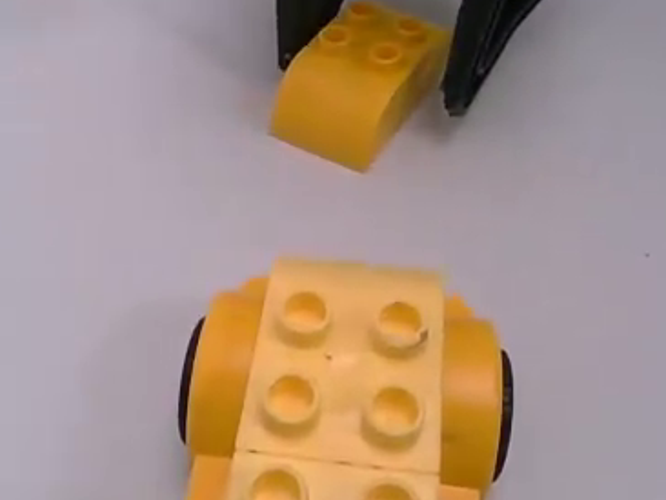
**Question:** Say the depth of the point at [634, 79]. [cm]
**Answer:** 23.5 cm

**Question:** So how far away from us is the point at [565, 4] in this picture, in cm?
**Answer:** 26.2 cm

**Question:** The point at [655, 311] and the point at [565, 4]: distance, in cm?
**Answer:** 13.7 cm

**Question:** Please tell me the depth of the point at [106, 231] as seen from the camera. [cm]
**Answer:** 18.5 cm

